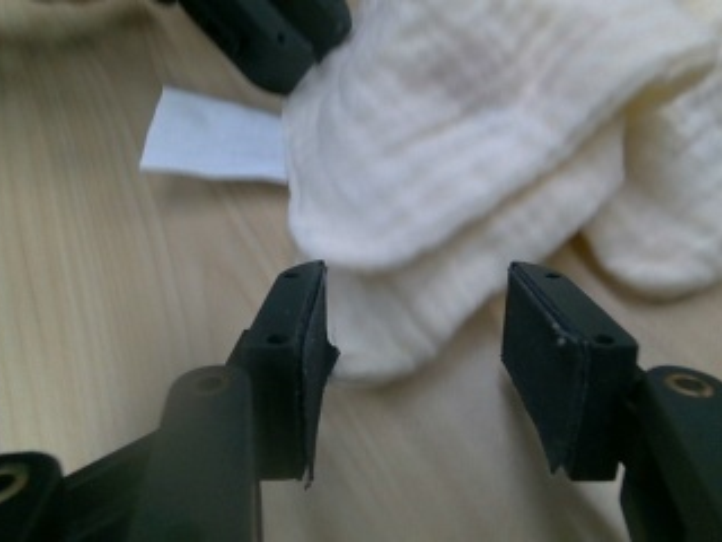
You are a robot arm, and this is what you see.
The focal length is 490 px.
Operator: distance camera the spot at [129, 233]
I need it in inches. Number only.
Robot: 6.4
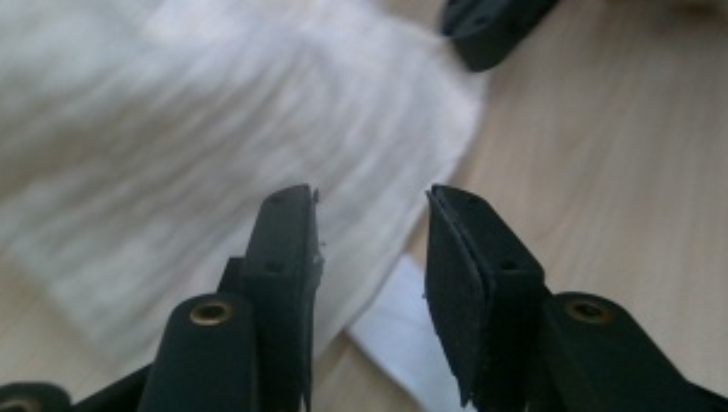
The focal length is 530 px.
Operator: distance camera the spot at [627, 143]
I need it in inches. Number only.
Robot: 8.3
